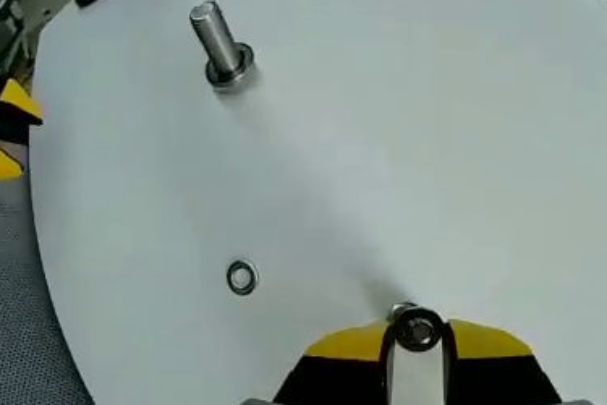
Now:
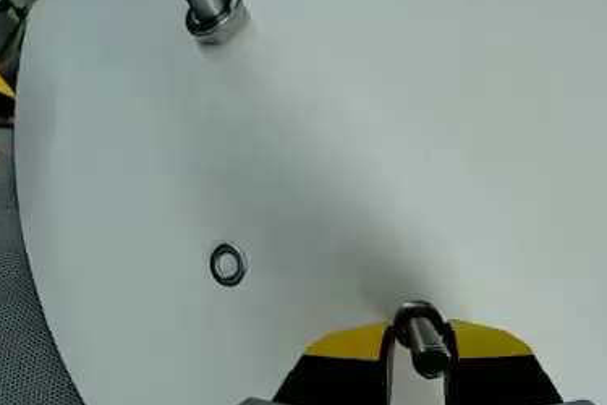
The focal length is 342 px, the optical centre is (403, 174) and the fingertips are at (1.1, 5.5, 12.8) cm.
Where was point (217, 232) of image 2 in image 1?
[231, 250]
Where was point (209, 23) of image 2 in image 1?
[226, 76]
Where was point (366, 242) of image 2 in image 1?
[361, 258]
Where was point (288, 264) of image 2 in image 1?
[294, 276]
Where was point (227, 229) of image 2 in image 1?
[240, 246]
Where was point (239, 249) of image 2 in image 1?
[252, 265]
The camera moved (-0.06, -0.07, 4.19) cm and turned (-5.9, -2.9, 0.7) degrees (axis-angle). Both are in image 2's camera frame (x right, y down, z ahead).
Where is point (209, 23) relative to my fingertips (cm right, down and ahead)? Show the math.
Same point in image 1: (226, 76)
Lens distortion: too large to triangulate
Depth ~ 15.4 cm
Right of the camera ~ -10.7 cm
Down from the camera ~ -8.4 cm
Offset = (right, down, depth) - fingertips = (-10.7, -8.4, 15.4) - (1.1, 5.5, 12.8) = (-11.8, -13.9, 2.6) cm
Would the fingertips close on that exact spot? no
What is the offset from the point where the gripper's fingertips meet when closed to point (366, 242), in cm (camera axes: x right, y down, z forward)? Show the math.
Same point in image 1: (361, 258)
Lens distortion: too large to triangulate
Depth ~ 14.3 cm
Right of the camera = (x - centre x) * depth / focal length = (366 - 403) * 14.3 / 342 = -1.5 cm
Down from the camera = (y - centre y) * depth / focal length = (242 - 174) * 14.3 / 342 = 2.8 cm
Offset = (right, down, depth) - fingertips = (-1.5, 2.8, 14.3) - (1.1, 5.5, 12.8) = (-2.6, -2.7, 1.5) cm
Would the fingertips close on that exact spot? no
